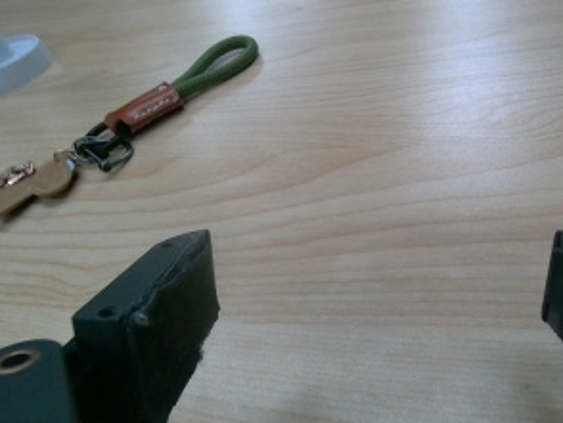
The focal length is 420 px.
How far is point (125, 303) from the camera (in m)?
0.07
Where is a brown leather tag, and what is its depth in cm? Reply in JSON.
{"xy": [159, 100], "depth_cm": 22.3}
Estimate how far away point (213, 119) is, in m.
0.22
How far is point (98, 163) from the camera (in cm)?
20.6
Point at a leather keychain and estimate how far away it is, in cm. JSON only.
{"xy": [102, 148], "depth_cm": 21.1}
